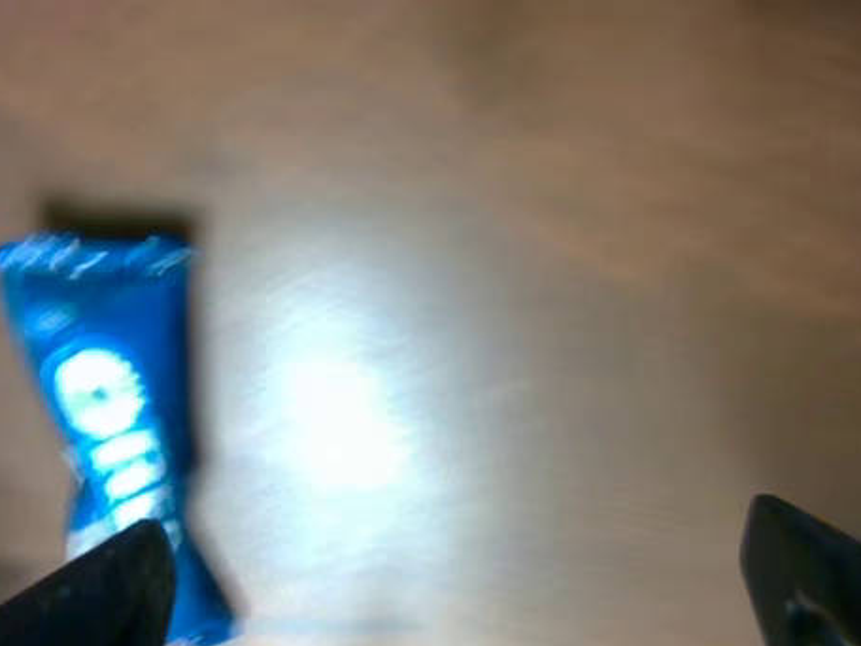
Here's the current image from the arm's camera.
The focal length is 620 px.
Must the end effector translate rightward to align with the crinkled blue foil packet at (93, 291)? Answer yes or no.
no
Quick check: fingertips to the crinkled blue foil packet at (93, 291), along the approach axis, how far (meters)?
0.120
